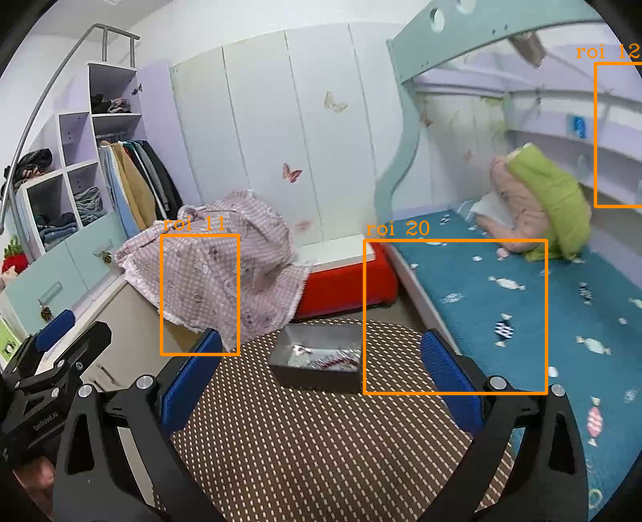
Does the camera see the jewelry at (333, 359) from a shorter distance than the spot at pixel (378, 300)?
yes
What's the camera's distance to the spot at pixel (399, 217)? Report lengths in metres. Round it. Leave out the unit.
1.60
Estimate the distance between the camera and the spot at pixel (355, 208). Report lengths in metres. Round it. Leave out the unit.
1.58
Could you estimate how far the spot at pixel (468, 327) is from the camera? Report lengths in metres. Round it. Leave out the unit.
0.72
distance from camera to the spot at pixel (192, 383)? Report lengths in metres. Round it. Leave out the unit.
0.08
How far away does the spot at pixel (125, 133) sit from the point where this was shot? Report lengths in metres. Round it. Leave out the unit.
1.10
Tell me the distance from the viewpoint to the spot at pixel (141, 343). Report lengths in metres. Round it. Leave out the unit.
0.84
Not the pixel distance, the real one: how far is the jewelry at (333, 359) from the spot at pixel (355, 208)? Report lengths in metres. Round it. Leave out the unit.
1.29
